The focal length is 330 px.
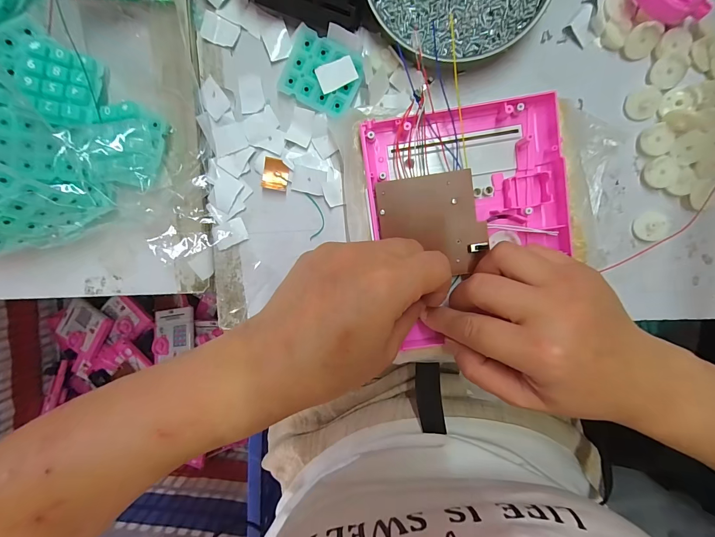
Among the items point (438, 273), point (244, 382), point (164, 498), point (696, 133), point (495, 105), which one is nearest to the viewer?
point (244, 382)

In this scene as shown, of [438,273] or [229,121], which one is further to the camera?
[229,121]

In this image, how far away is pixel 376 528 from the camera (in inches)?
7.23

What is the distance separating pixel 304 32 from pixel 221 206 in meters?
0.152

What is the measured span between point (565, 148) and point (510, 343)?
144 mm

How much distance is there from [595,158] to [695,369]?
16.0 centimetres

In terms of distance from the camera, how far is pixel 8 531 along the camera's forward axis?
15.7 centimetres

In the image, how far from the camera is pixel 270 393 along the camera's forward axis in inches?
6.16

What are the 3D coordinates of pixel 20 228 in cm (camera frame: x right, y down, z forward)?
(-24.5, -2.9, 23.7)

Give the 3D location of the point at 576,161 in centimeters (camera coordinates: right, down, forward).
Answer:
(15.0, -7.4, 22.4)

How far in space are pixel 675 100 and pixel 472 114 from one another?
16.0cm

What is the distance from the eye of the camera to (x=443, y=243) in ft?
0.771

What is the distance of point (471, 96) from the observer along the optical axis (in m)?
0.262

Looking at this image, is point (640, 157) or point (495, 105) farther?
point (640, 157)

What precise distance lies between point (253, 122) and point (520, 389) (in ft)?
0.905

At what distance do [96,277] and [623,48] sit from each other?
46.4 centimetres

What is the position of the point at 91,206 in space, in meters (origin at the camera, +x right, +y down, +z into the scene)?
(-0.209, -0.049, 0.257)

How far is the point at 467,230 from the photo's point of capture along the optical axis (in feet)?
0.760

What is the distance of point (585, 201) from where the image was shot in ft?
0.742

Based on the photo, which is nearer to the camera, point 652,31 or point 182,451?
point 182,451

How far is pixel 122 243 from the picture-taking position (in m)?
0.269

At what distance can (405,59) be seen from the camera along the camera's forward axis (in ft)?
0.834

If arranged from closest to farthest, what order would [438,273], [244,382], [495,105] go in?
[244,382], [438,273], [495,105]
